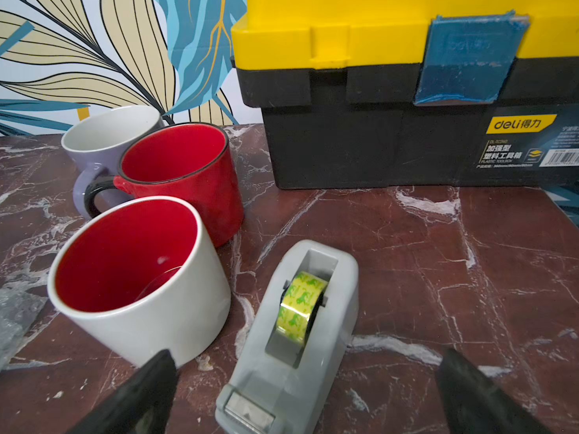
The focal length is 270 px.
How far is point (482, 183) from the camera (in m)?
0.29
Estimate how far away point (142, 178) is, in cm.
23.1
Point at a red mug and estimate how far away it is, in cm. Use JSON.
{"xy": [176, 161], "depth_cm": 26.1}
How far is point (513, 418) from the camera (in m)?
0.06
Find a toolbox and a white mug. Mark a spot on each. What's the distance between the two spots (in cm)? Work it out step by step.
Toolbox: pixel (410, 81), depth ≈ 20.8 cm
White mug: pixel (137, 282), depth ≈ 20.9 cm
Gap in the image plane ≈ 26.0 cm
Depth gap = 20.9 − 20.8 = 0.1 cm
Distance = √(gap in the image plane² + depth gap²) = √(26.0² + 0.1²) = 26.0 cm
